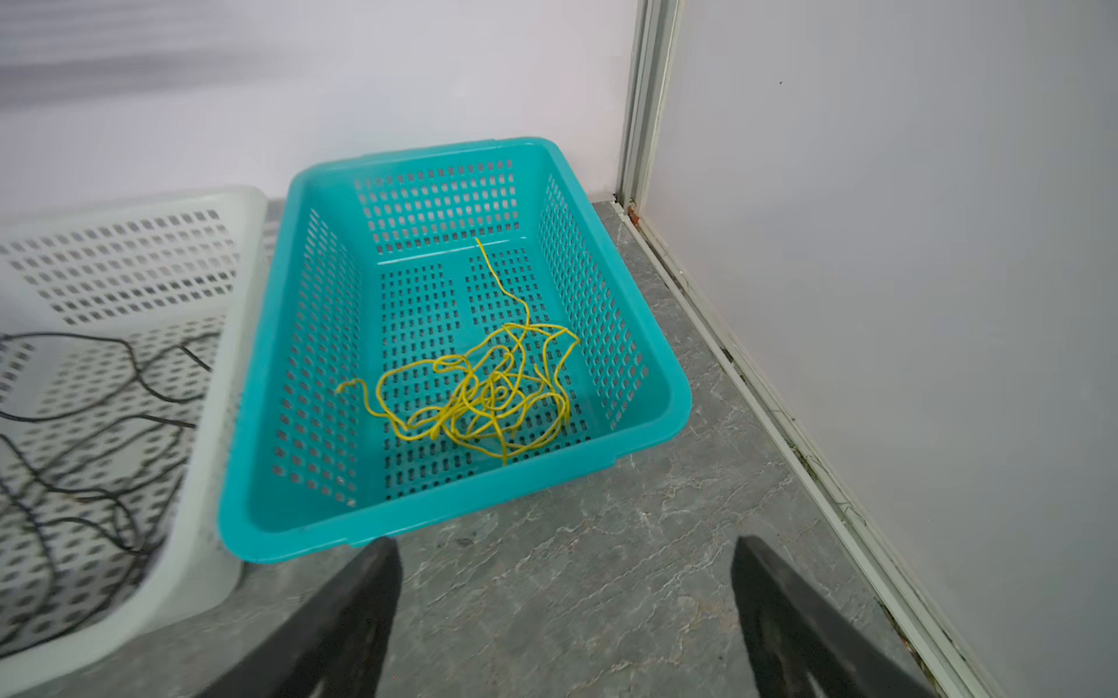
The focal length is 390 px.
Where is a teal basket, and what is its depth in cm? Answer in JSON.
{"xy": [314, 374], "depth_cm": 28.4}
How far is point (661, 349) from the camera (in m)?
0.261
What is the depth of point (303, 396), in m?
0.265
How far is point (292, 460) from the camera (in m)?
0.238
